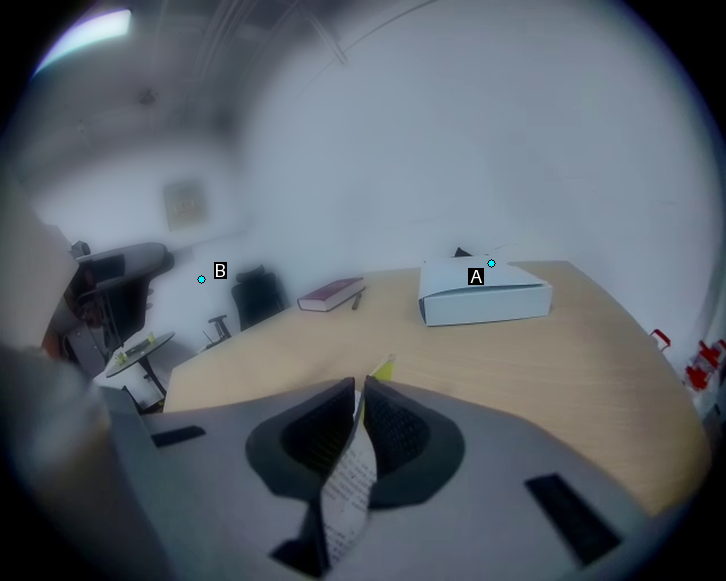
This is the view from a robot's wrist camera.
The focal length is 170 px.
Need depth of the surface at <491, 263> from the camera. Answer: 381 mm
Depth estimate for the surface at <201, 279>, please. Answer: 1458 mm
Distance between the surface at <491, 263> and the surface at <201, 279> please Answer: 2331 mm
